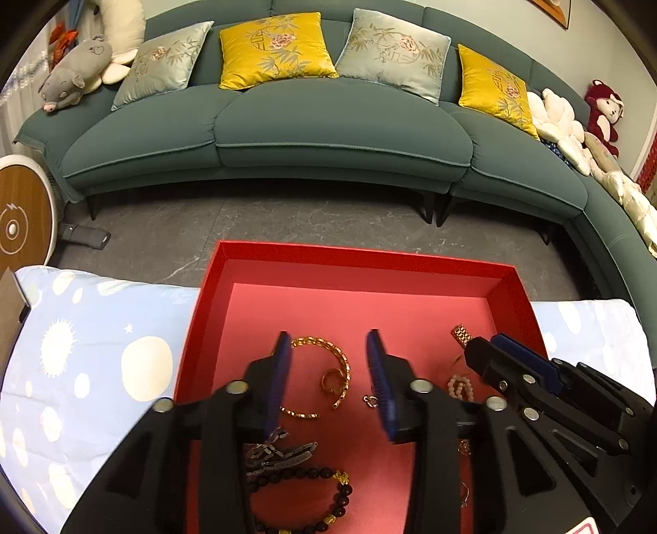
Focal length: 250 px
Of the two, point (114, 280) and point (274, 360), which is closest to the camera? Use a full sentence.
When point (114, 280) and point (274, 360) are compared by distance to the camera, the closer is point (274, 360).
Point (537, 378): more than 4.2cm from the lens or not? (Y/N)
Y
Find the depth of point (283, 81). Measure in centimeters. Tell me briefly.
The estimated depth of point (283, 81) from the camera is 64.9cm.
How far is point (335, 199) from where the picture was taken? Measure in centimeters. Tell me briefly.
The image puts point (335, 199) at a depth of 89.2cm.
From the camera's point of view, is point (167, 371) or point (490, 265) farther away? Use a full sentence.
Between point (490, 265) and point (167, 371), the more distant from the lens is point (490, 265).
